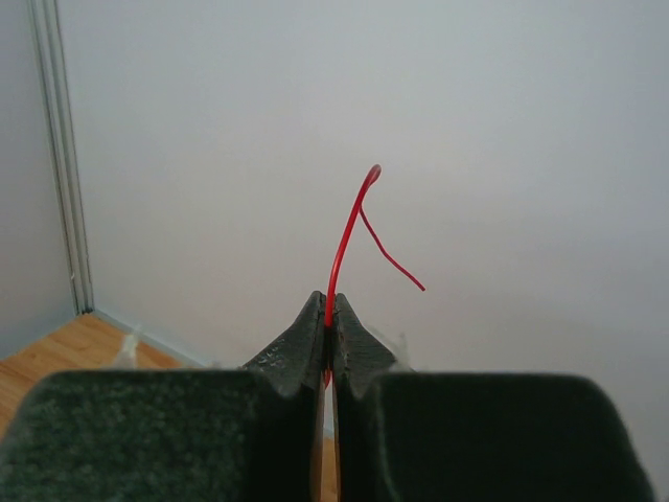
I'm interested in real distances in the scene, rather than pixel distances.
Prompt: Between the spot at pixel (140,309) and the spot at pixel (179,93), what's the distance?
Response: ~51.6cm

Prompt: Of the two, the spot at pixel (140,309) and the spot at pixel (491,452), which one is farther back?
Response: the spot at pixel (140,309)

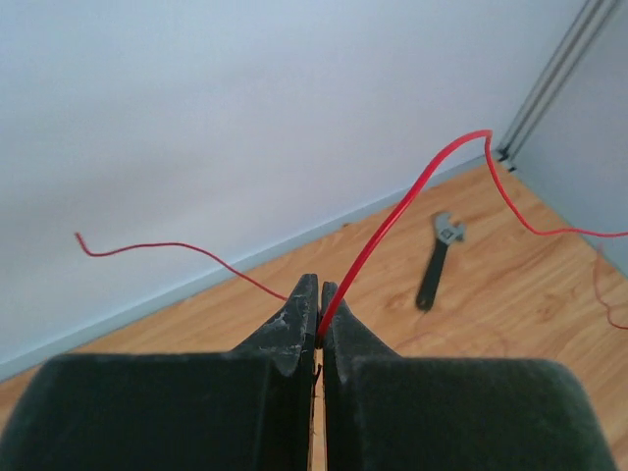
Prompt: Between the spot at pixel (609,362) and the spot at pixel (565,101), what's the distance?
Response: ~43.9cm

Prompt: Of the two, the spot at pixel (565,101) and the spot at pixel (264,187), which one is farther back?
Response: the spot at pixel (565,101)

